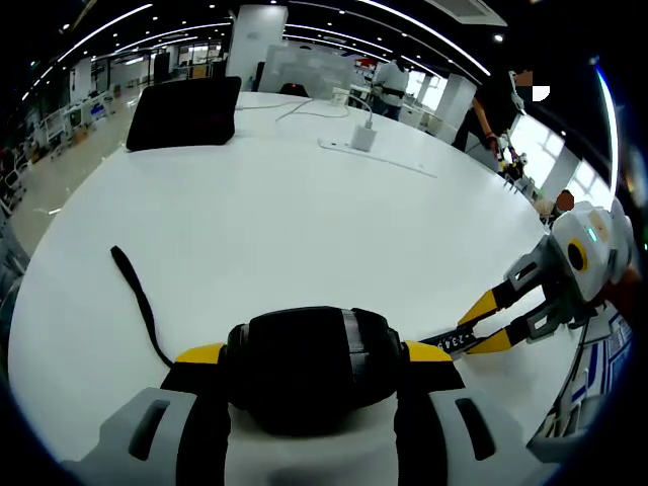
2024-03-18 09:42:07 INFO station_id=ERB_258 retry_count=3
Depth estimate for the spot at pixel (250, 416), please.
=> It's about 10.5 cm away.
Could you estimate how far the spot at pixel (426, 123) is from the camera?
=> 441.2 cm.
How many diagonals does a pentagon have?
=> A pentagon has five diagonals.
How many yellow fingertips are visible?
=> Four yellow fingertips
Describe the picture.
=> A wide-angle view of a large white table in an open indoor space, with grippers holding dark items in the foreground and a charger and cables further back.
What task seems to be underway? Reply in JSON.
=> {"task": "two grippers handling a black object over a white table, one holding its body and the other a dark strip beside it"}
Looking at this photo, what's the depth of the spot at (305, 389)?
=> 6.3 cm, roughly.
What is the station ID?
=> ERB_258
